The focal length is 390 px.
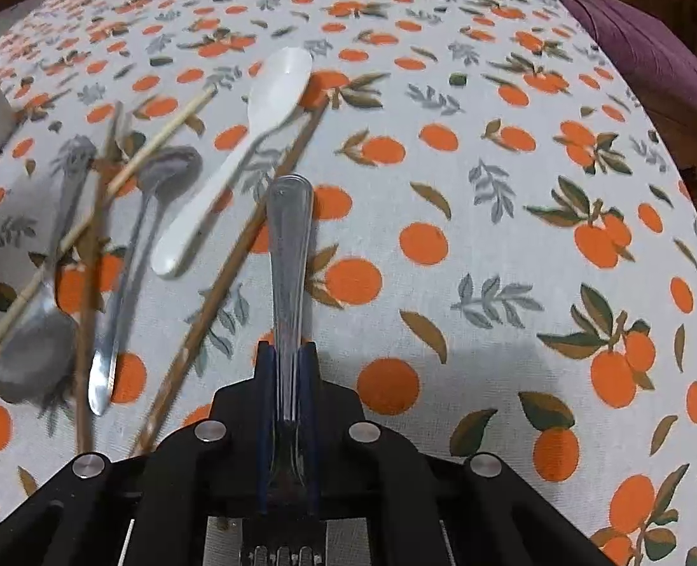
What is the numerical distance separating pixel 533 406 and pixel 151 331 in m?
0.148

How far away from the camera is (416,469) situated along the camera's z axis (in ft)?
0.234

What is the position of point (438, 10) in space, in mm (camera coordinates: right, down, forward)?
(92, -242, 287)

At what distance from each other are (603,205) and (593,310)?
6.8cm

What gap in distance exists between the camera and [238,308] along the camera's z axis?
14.5cm

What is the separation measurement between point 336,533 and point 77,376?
11.4 centimetres

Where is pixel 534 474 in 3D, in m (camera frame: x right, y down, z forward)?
(0.069, 0.068, 0.117)

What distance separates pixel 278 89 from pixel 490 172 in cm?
12.2

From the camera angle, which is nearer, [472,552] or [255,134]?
[472,552]

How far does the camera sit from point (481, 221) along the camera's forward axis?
0.552ft

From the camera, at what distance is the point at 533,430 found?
0.125 m

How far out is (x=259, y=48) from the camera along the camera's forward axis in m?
0.243

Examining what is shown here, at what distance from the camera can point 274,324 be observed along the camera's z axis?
135 mm

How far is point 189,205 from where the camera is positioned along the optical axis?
0.160 metres

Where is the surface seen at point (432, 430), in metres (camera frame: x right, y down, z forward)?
(0.030, 0.050, 0.126)

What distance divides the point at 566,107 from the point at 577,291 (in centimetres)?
14.7

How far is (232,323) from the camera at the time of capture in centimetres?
14.2

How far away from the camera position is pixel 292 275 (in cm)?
14.3

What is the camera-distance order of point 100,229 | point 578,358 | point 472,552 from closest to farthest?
point 472,552
point 578,358
point 100,229

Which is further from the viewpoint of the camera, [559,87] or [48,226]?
[559,87]

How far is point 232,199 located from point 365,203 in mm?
61

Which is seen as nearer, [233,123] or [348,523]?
[348,523]

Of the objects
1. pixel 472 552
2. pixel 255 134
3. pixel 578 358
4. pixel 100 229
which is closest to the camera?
pixel 472 552
